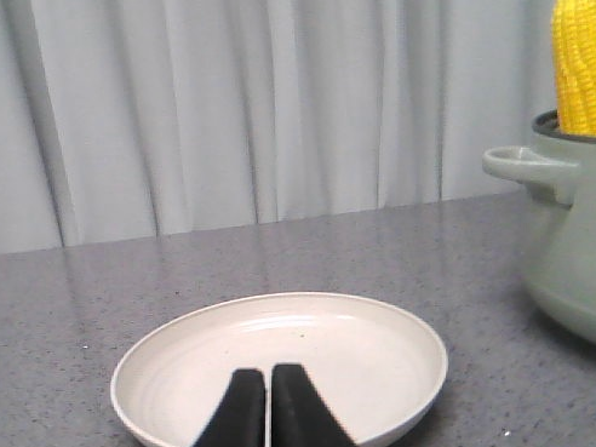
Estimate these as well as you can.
Can you say whether the gripper must move left to come in line with the pot at 595,239, which is not moving? Format: JSON
Answer:
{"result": false}
Relative to where the pot at 595,239 is in the frame, is the white plate at 373,360 up or down? Format: JSON
Answer:
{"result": "down"}
Relative position in the image: is the white plate at 373,360 right or left of the pot at 595,239? Format: JSON
Answer:
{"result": "left"}
If the gripper were moved 20 inches forward, would its fingertips pass beyond the pot at 595,239? Format: JSON
Answer:
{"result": true}
